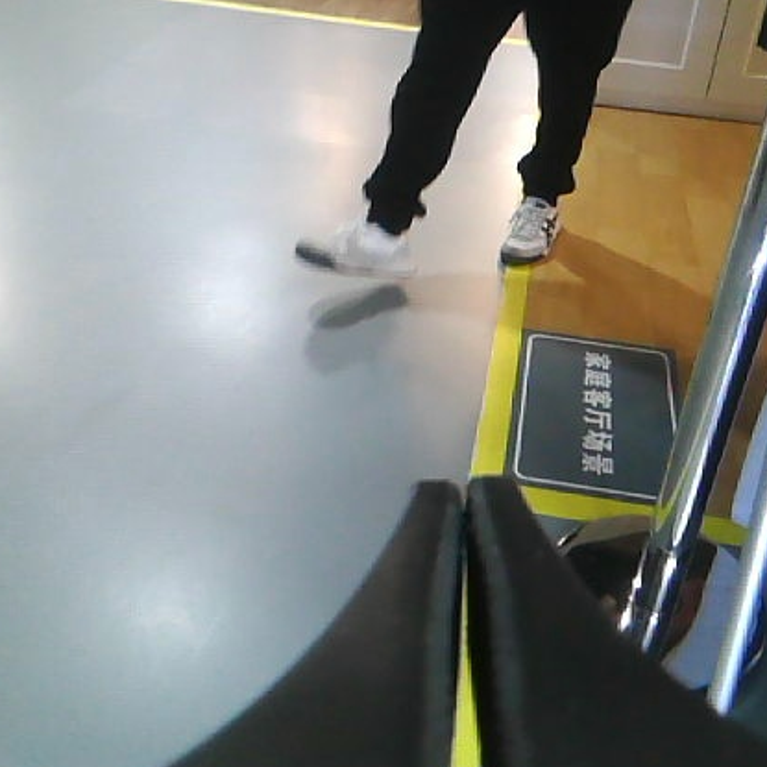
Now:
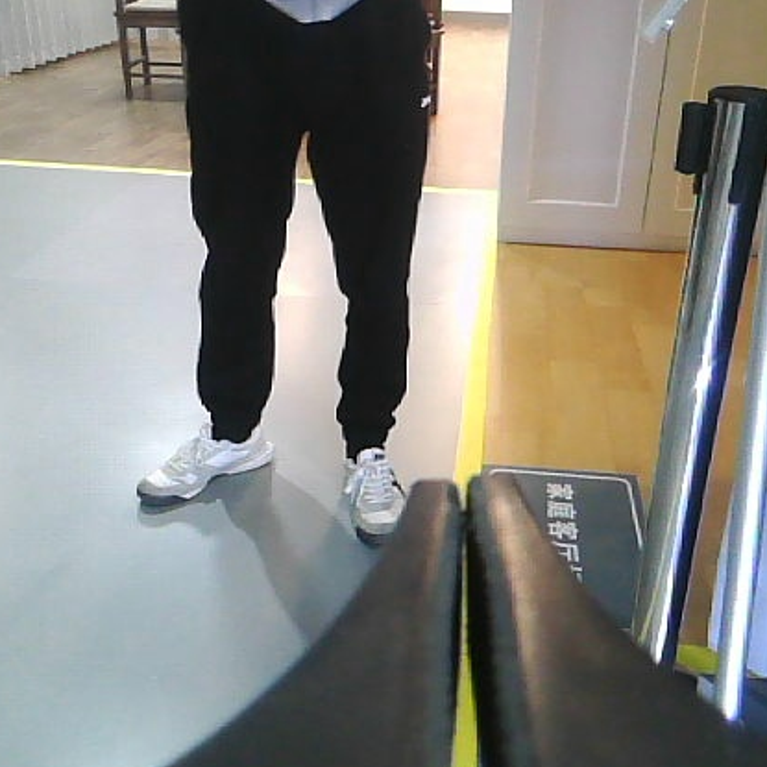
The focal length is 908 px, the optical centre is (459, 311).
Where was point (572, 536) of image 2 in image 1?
[605, 405]
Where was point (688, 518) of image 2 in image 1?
[727, 400]
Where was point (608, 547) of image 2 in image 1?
[640, 417]
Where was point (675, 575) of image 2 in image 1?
[707, 453]
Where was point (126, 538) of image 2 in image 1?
[176, 373]
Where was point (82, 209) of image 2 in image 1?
[133, 39]
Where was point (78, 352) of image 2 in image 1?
[130, 187]
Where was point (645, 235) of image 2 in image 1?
[709, 102]
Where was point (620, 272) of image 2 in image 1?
[678, 140]
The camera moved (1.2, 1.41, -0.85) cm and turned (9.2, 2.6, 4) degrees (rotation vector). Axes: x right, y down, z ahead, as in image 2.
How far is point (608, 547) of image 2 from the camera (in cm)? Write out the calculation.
Same point in image 1: (640, 417)
Lens distortion: small
With the camera's turn undone = (640, 417) rotated by (-9.2, -2.6, -4) degrees = (615, 555)
Disparity in y = 555 - 547 = 8 px, too small to triangulate
Depth ≈ 156.2 cm
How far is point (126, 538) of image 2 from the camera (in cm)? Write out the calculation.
Same point in image 1: (176, 373)
Lens distortion: small
With the camera's turn undone = (176, 373) rotated by (-9.2, -2.6, -4) degrees = (132, 547)
Disparity in y = 547 - 538 = 9 px, too small to triangulate
Depth ≈ 153.3 cm
